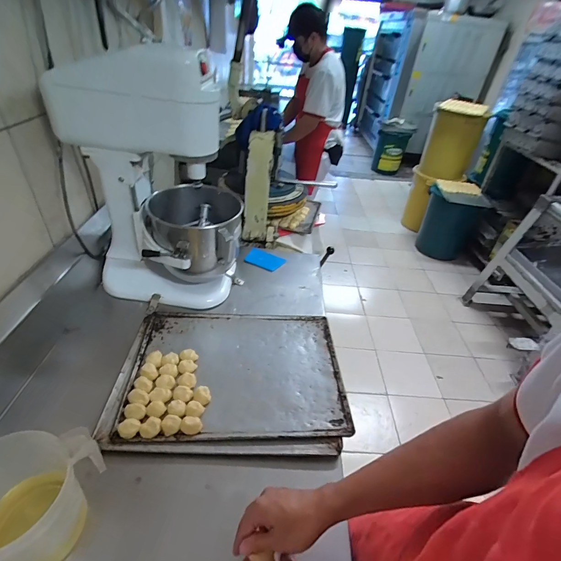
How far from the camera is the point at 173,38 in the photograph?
1308mm

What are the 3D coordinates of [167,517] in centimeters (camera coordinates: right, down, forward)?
(-18.2, 38.2, 51.9)

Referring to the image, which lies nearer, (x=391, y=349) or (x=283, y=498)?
(x=283, y=498)

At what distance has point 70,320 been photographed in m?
0.780

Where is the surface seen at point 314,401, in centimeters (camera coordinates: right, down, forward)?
(7.2, 25.5, 68.2)

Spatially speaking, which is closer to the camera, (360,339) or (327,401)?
(327,401)

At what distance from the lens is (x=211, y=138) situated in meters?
0.706

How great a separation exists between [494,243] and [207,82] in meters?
2.484

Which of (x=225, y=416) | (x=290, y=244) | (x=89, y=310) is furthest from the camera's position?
(x=290, y=244)

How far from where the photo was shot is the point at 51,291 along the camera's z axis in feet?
2.506

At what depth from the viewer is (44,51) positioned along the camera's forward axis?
26.76 inches

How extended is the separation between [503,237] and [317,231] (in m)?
1.729

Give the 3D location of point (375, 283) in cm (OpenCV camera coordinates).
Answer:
(70.7, 2.6, 240.5)

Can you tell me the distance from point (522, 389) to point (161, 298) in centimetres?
79.0

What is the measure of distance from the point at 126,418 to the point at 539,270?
211.6cm

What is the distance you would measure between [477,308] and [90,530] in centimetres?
241.5

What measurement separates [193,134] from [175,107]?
66 millimetres

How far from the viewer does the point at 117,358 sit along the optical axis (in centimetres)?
82.6

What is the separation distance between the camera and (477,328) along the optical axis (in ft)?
6.865

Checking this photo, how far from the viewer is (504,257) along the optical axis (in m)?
2.005

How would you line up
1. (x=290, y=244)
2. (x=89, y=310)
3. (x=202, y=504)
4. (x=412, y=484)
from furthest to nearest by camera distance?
(x=290, y=244) → (x=89, y=310) → (x=202, y=504) → (x=412, y=484)

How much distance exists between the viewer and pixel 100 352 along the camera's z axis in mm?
805

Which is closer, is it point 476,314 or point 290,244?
point 290,244
